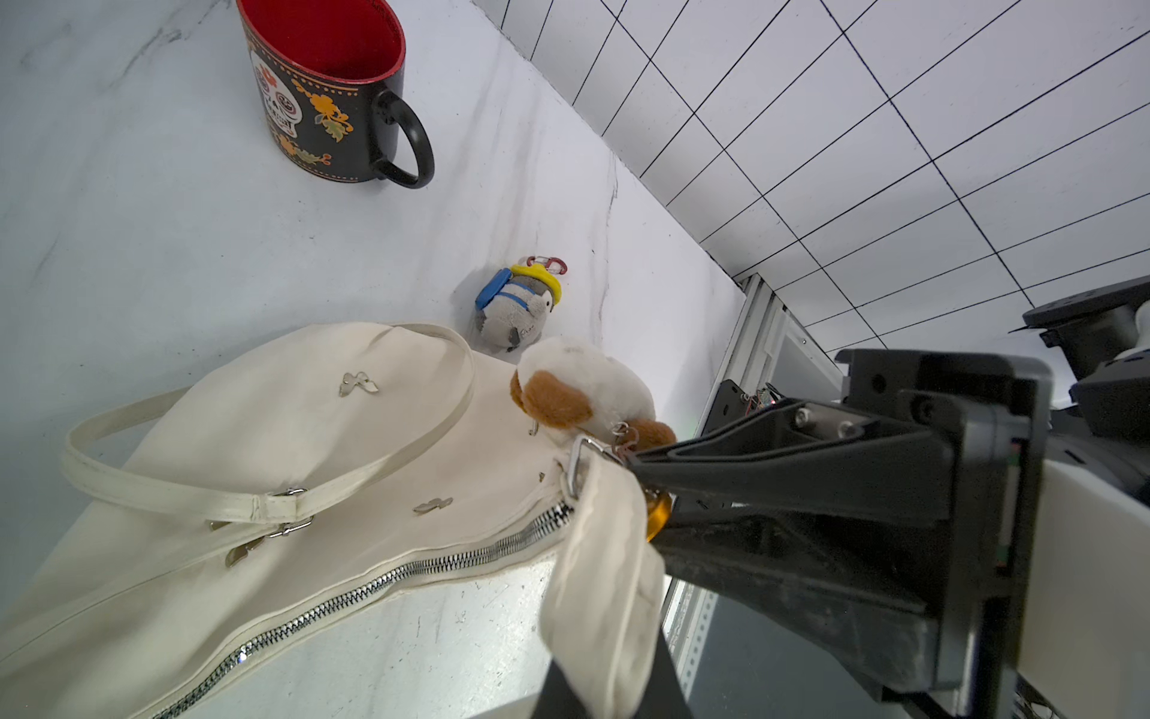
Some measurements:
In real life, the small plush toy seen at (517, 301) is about 10cm long.
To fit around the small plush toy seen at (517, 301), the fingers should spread 6cm.
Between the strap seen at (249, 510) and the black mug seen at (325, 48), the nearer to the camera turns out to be the strap.
